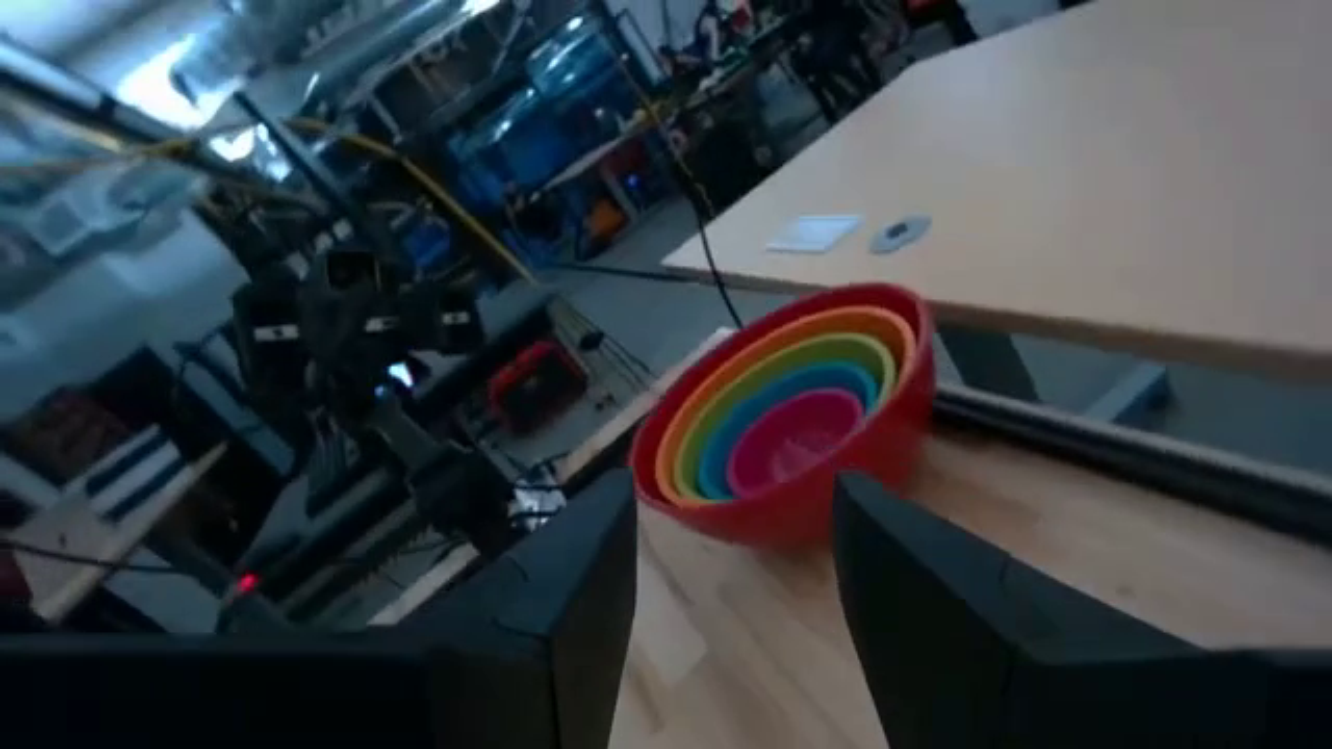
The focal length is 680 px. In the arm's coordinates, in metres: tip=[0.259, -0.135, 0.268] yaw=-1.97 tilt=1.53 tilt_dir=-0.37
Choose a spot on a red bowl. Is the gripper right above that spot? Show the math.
Red bowl: pixel (779, 519)
Where the gripper would land: below the image
Gap right in the image ≈ -0.059 m
Gap up in the image ≈ 0.275 m
Image right, in the arm's axes = (cos(yaw), sin(yaw)) = (cos(-1.97), sin(-1.97)) = (-0.389, -0.921)
Image up, in the arm's axes = (-sin(yaw), cos(yaw)) = (0.921, -0.389)
Move = gap right × image right + gap up × image up = -0.059 × (-0.389, -0.921) + 0.275 × (0.921, -0.389) = (0.276, -0.053) m
Goal = tip + move = (0.259, -0.135) + (0.276, -0.053) = (0.535, -0.188) m
Distance to move = √(0.276² + (-0.053)²) = 0.281 m
Lined up (within 0.02 m)? 0.281 ≥ 0.02, so no
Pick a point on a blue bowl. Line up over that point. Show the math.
Blue bowl: pixel (843, 375)
Where the gripper would land: below the image
Gap right in the image ≈ 0.023 m
Gap up in the image ≈ 0.399 m
Image right, in the arm's axes = (cos(yaw), sin(yaw)) = (cos(-1.97), sin(-1.97)) = (-0.389, -0.921)
Image up, in the arm's axes = (-sin(yaw), cos(yaw)) = (0.921, -0.389)
Move = gap right × image right + gap up × image up = 0.023 × (-0.389, -0.921) + 0.399 × (0.921, -0.389) = (0.359, -0.176) m
Goal = tip + move = (0.259, -0.135) + (0.359, -0.176) = (0.618, -0.311) m
Distance to move = √(0.359² + (-0.176)²) = 0.400 m
Lined up before moving (within 0.02 m)? 0.400 ≥ 0.02, so no
